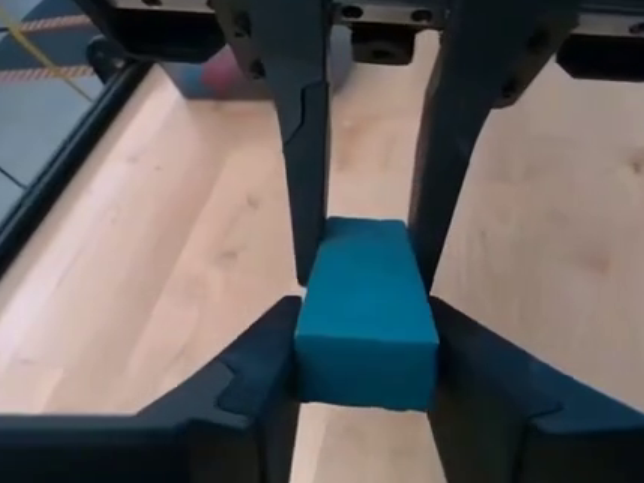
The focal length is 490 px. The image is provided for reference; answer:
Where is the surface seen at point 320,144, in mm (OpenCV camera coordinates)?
(0, -25, 124)

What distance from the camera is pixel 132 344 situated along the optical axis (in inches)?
12.78

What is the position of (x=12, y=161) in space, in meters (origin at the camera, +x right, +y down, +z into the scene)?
(-1.405, -0.365, 2.168)

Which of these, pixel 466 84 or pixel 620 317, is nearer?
pixel 466 84

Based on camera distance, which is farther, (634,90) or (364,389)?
(634,90)

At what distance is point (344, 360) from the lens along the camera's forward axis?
0.083 metres

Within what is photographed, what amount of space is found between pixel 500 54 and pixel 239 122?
14.04 inches

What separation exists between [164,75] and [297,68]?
0.464 meters

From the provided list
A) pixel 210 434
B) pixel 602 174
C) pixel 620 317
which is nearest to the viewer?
pixel 210 434

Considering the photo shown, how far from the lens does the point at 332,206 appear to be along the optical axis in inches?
14.06

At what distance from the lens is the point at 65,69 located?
8.466 feet

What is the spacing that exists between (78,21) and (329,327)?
3.506 meters

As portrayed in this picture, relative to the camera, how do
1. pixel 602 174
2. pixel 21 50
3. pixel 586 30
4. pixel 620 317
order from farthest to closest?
pixel 21 50 → pixel 602 174 → pixel 620 317 → pixel 586 30

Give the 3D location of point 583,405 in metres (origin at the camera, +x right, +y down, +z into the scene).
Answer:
(0.033, 0.021, 0.062)

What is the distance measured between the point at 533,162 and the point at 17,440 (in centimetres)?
35.2

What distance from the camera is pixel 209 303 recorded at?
0.330 m

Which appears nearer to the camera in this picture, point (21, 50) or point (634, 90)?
point (634, 90)

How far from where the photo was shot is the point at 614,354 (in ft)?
0.815

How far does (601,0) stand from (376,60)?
64mm

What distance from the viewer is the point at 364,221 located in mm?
139

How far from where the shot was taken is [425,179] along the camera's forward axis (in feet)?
0.399

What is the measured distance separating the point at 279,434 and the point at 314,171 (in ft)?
0.224

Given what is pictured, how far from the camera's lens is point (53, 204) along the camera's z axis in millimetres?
440
